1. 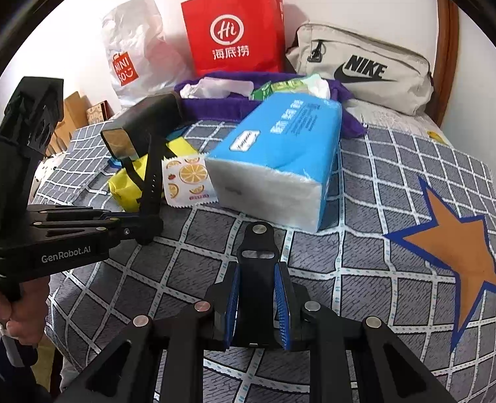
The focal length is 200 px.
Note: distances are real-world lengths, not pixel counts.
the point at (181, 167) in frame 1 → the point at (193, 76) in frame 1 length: 0.449 m
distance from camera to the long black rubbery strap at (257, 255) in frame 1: 0.129 m
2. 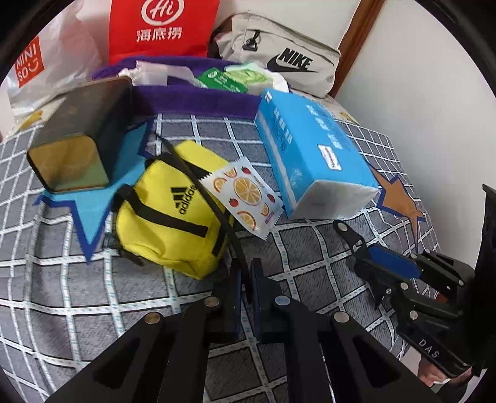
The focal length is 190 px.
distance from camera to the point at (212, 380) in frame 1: 0.083 m
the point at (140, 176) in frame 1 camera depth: 0.202 m
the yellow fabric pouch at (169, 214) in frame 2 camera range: 0.115 m
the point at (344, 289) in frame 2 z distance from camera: 0.145 m
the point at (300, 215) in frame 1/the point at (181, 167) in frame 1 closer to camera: The point at (300, 215) in frame 1
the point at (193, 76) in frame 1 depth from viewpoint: 0.488 m
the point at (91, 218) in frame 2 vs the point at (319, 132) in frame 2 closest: The point at (91, 218) in frame 2
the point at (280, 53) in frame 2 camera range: 0.310 m
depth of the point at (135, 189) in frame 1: 0.183 m
